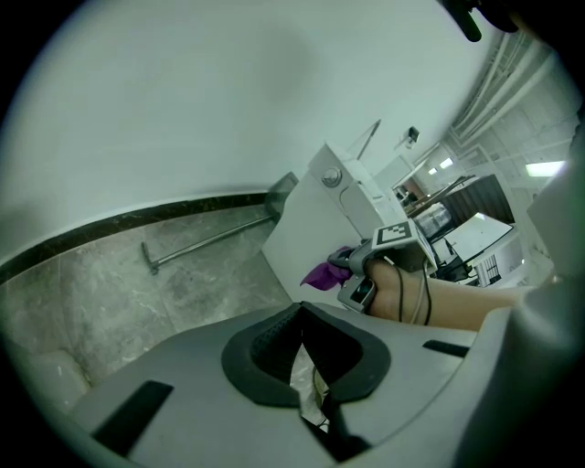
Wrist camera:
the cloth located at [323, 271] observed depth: 33 centimeters
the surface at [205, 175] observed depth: 41 centimeters
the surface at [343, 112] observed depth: 48 centimeters
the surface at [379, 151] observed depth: 104 centimeters
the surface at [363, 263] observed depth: 19 centimeters
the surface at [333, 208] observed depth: 33 centimeters
